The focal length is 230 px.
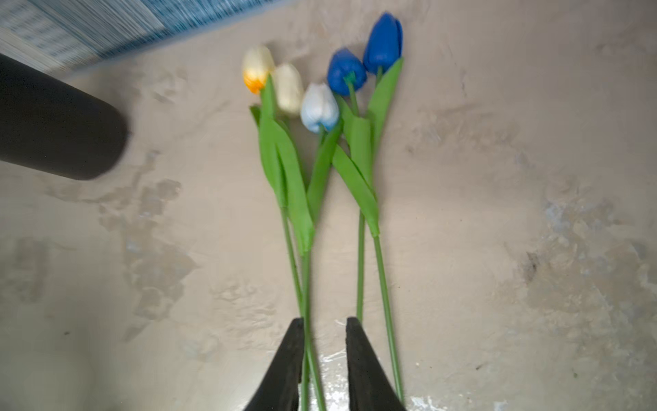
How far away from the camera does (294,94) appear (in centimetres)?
21.5

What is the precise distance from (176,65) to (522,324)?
44.2 centimetres

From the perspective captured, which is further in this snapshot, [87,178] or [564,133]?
[87,178]

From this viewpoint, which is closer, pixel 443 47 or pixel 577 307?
pixel 577 307

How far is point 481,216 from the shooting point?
0.630ft

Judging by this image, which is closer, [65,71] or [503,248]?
[503,248]

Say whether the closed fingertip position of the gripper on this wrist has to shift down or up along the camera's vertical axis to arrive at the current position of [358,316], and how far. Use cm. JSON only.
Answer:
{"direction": "down", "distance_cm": 4.3}

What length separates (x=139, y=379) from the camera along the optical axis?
24.5cm

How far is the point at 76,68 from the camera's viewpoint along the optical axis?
359 millimetres

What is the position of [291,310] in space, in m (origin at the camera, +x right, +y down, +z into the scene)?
(-0.031, 0.094, 0.216)

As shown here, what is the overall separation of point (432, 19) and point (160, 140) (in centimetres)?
32.9

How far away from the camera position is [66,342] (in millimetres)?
276

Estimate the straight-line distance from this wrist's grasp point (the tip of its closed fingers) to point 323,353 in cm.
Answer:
13.2

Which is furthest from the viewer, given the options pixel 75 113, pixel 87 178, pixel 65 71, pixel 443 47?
pixel 65 71

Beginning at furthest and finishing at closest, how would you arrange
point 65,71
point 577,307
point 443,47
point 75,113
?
point 65,71 → point 75,113 → point 443,47 → point 577,307

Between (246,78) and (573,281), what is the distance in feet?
1.047

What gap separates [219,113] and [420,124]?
22.0 centimetres

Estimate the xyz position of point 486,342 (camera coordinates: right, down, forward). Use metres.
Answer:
(0.125, 0.101, 0.179)

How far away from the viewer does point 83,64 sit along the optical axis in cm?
36.0

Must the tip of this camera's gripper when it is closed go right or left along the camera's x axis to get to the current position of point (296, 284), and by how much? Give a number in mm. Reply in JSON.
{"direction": "left", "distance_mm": 26}

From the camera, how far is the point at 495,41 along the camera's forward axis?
21.1 cm

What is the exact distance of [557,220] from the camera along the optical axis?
179 millimetres

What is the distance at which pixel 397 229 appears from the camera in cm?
20.6

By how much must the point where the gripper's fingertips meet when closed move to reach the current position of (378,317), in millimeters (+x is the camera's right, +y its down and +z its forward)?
(47, 42, 104)

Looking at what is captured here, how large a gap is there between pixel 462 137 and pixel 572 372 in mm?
180

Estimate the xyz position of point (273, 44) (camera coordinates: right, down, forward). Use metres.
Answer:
(-0.059, -0.171, 0.266)

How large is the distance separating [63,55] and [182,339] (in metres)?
0.445
